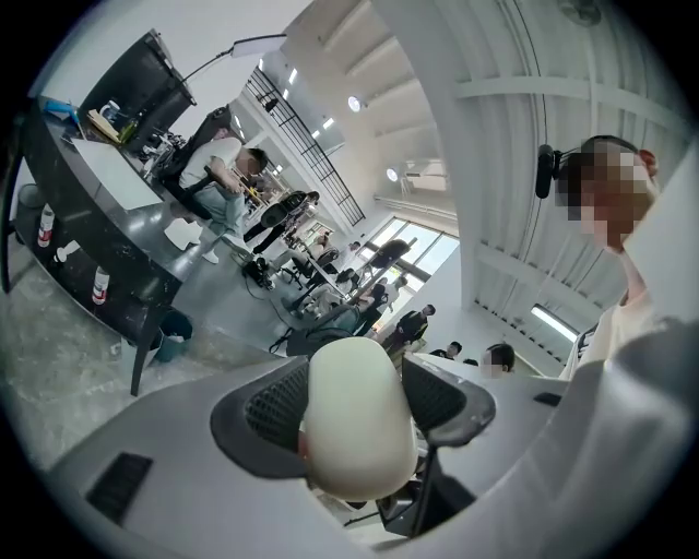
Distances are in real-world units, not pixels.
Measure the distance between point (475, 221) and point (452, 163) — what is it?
2.611 ft

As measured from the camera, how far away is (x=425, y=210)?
17.290 ft

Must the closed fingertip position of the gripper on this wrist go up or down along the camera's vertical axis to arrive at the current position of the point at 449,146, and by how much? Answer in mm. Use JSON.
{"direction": "up", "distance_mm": 1204}

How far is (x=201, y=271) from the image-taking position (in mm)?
1176

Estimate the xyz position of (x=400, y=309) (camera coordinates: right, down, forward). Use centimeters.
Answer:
(127.1, 92.4, 427.0)

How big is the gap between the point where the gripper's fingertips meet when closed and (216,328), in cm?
131.7

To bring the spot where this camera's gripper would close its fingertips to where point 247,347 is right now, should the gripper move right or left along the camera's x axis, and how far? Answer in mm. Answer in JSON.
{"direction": "left", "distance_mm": 830}

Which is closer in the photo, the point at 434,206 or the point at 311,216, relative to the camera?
the point at 434,206

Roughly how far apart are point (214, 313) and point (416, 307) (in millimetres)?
4030

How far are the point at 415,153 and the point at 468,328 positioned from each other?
5.630m

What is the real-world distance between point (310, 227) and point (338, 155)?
3.127 meters

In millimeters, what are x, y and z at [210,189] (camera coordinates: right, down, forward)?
(-1163, -701, 1004)

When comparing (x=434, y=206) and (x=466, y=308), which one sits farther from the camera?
(x=434, y=206)

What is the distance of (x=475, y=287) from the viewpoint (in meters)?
2.722

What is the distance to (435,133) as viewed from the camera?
3597 millimetres

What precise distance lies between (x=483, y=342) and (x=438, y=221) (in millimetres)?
4031

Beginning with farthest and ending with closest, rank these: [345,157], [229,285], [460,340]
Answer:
[345,157] > [460,340] > [229,285]

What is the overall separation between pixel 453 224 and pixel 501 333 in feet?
11.612

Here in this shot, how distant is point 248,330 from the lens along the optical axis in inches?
48.64

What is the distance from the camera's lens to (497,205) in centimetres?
136.7

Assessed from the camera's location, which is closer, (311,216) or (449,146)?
(449,146)

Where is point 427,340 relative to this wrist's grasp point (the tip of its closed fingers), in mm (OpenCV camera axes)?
(1676, 1416, 3281)

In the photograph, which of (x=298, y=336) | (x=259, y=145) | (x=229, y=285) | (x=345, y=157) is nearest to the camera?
(x=298, y=336)

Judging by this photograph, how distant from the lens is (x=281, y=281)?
2.900m

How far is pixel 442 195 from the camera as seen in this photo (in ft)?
16.268

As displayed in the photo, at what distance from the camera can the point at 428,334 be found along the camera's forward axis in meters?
3.448

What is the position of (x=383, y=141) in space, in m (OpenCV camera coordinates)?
(1.198, -5.179, 5.285)
